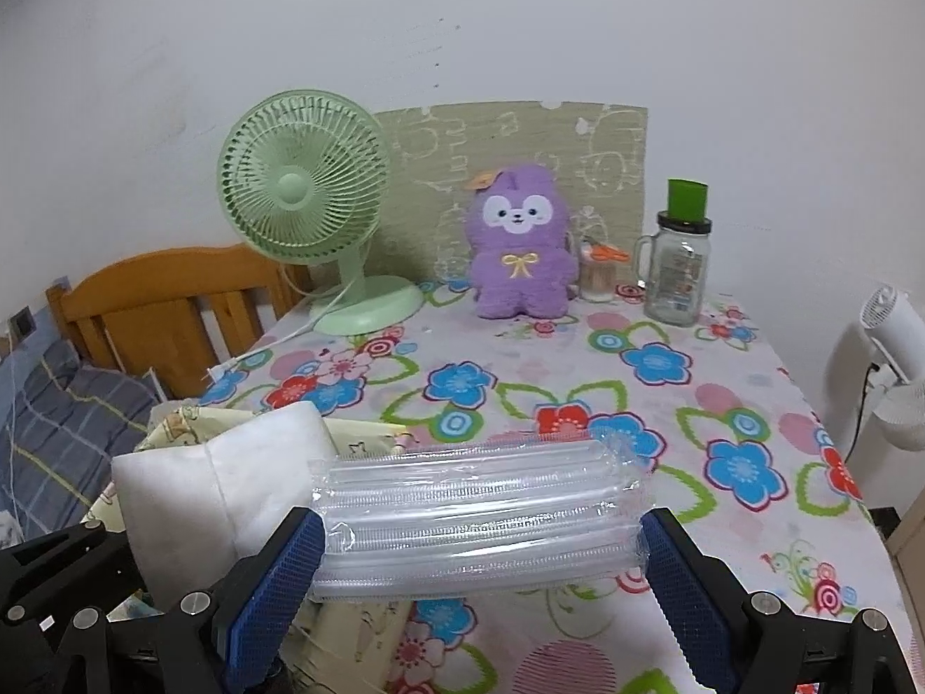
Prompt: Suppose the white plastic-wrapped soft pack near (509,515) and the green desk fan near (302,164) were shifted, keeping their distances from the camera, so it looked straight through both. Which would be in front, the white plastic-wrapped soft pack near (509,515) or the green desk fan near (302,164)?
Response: the white plastic-wrapped soft pack

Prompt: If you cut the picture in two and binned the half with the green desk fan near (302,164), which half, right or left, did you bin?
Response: left

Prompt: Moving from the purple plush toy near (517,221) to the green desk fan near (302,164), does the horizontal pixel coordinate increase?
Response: no

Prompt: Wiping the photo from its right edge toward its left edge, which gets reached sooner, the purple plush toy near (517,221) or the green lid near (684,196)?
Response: the green lid

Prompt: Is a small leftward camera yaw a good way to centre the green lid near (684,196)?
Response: no

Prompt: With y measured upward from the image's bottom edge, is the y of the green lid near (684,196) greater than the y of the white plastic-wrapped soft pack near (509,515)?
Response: yes

